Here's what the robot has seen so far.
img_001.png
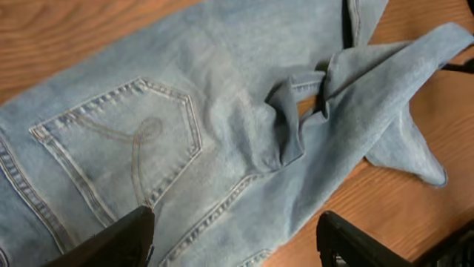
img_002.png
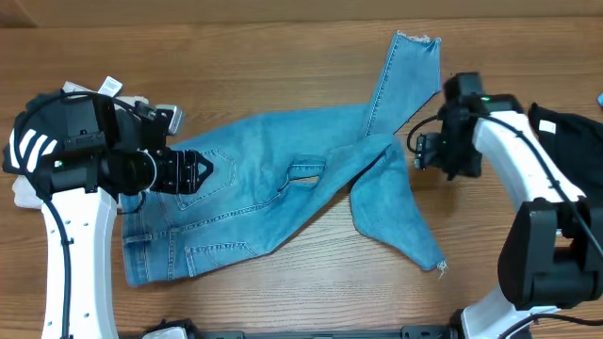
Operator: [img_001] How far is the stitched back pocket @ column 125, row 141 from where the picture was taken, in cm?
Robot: approx. 26.8 centimetres
